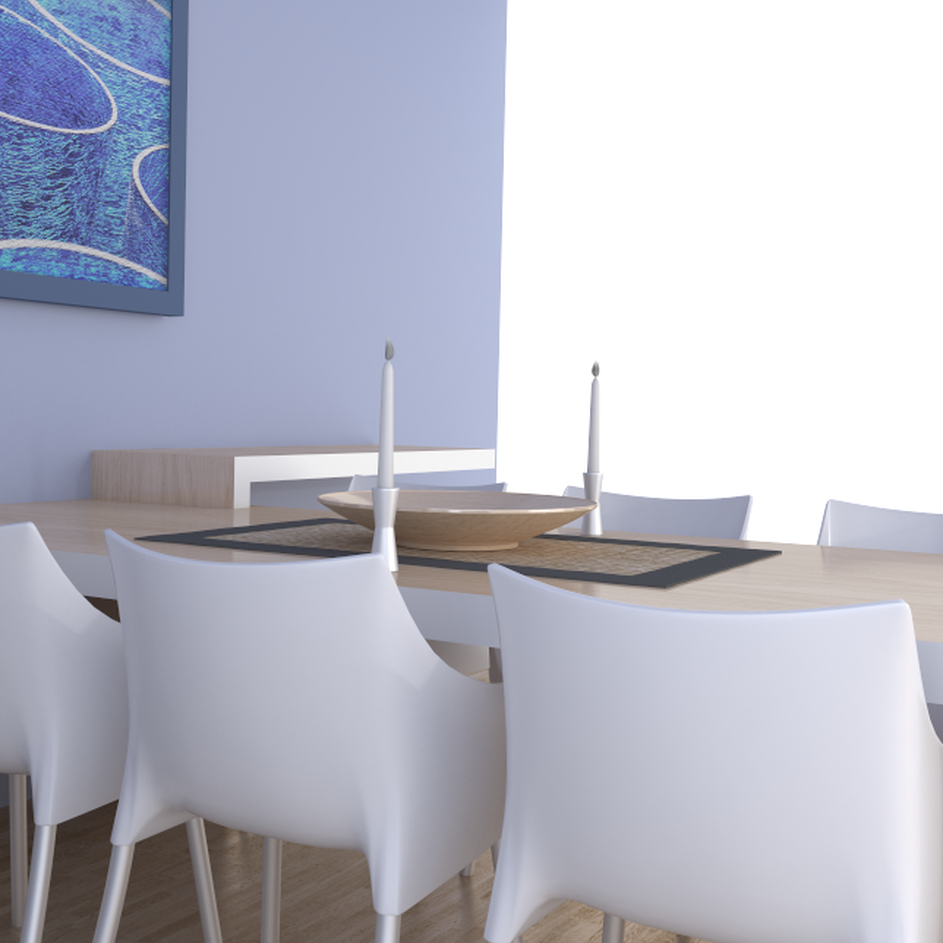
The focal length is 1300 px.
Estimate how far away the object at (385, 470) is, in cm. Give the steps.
Edge pixels: (388, 340), (388, 567)
Real size ≈ 33.6 cm
Size in the image = 567 − 340 = 227 px
Depth = focal length × real size / size in the image = 1300 × 33.6 / 227 = 192.4 cm
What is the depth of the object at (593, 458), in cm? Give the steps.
Edge pixels: (592, 367), (592, 535)
Real size ≈ 33.3 cm
Size in the image = 535 − 367 = 168 px
Depth = focal length × real size / size in the image = 1300 × 33.3 / 168 = 257.7 cm
